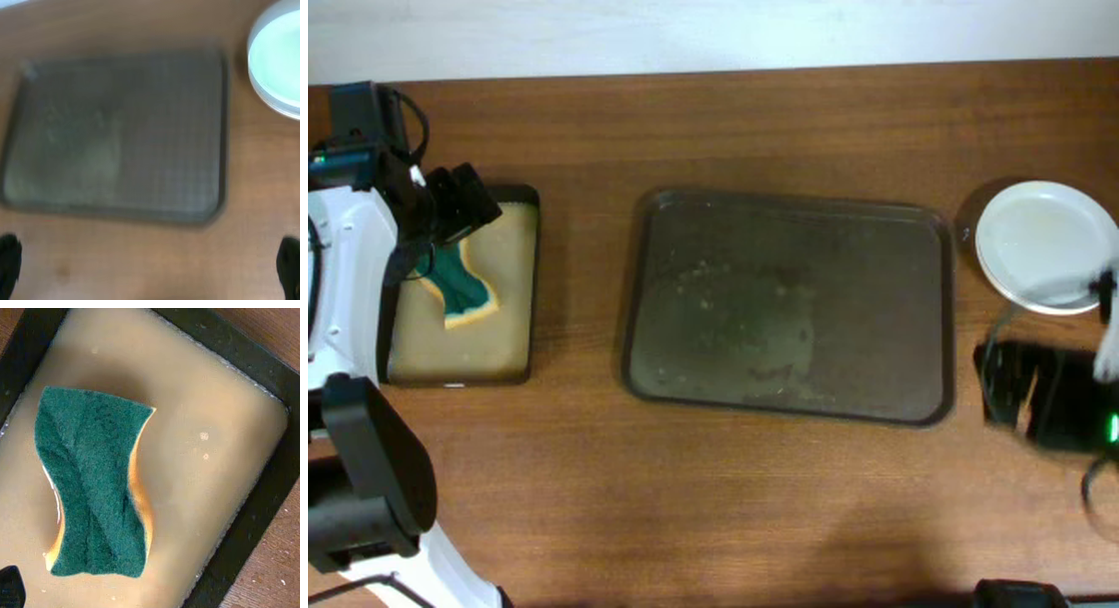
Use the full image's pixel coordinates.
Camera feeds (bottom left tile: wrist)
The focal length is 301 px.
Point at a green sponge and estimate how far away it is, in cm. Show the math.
Location: (94, 483)
Edges: (91, 574), (96, 391)
Size in pixels = sqrt((96 - 91)^2 + (574 - 391)^2) = 183 px
Actual size ≈ 11.3 cm
Depth = focal length * actual size / size in pixels = 301 * 11.3 / 183 = 18.6 cm
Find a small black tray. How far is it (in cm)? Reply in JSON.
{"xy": [284, 466], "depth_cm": 21.2}
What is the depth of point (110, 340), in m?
0.201
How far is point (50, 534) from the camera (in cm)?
21.2
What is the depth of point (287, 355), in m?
0.226
